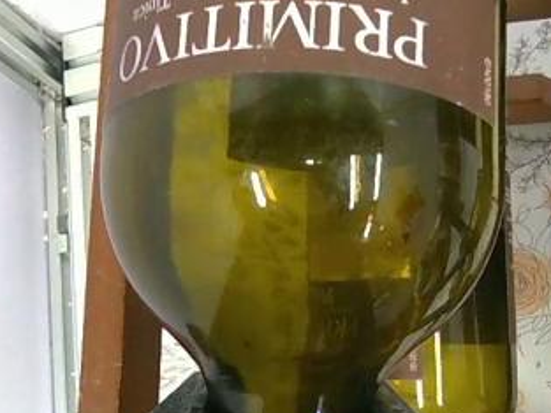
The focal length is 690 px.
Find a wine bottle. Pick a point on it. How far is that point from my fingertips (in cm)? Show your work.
Where the fingertips would meet: at (287, 390), depth ≈ 14.9 cm
Wine bottle: at (303, 144), depth ≈ 9.6 cm
Forward = object depth − fingertip depth = 9.6 − 14.9 = -5.3 cm
Right of the fingertips ≈ 0.3 cm
Down from the fingertips ≈ -4.1 cm
Straight-line distance = √(forward² + right² + down²) = √((-5.3)² + 0.3² + (-4.1)²) = 6.7 cm
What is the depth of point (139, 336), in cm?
17.3
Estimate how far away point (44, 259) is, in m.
0.51
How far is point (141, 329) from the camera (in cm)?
17.4
